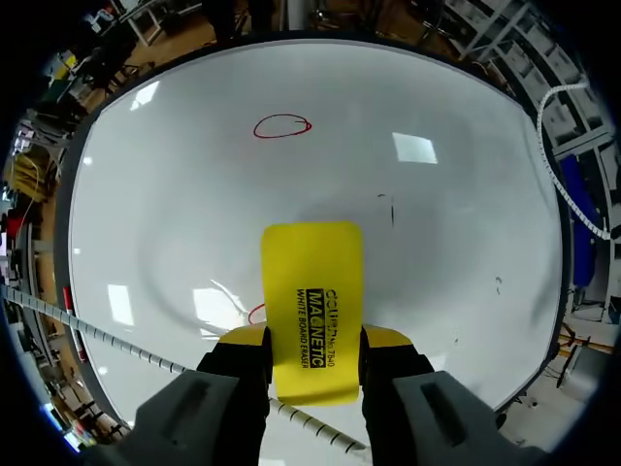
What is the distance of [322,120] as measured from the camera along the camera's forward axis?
6.29 inches

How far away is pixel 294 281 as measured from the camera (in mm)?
88

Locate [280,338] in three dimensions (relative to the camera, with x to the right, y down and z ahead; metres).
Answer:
(-0.016, 0.047, 0.087)

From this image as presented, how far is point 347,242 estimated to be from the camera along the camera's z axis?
0.295ft

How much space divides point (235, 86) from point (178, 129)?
0.245 feet

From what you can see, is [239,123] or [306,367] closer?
[306,367]

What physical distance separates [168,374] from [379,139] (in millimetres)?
312

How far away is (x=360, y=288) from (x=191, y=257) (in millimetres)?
135

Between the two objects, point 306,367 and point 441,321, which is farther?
point 441,321

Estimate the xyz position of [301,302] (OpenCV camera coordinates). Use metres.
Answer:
(-0.006, 0.029, 0.088)

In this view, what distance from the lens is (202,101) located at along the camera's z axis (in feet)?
0.518

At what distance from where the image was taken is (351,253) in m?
0.090

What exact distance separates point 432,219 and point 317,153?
11.3cm

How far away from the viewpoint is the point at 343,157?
15.8 cm

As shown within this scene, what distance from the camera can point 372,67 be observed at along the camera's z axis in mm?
169

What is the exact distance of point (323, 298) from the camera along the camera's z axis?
0.088 meters

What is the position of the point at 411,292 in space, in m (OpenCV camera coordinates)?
(0.080, 0.045, 0.152)

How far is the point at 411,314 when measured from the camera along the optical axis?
15.0 centimetres

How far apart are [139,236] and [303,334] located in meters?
0.181

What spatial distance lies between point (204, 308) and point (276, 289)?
99mm

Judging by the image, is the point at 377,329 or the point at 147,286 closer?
the point at 377,329
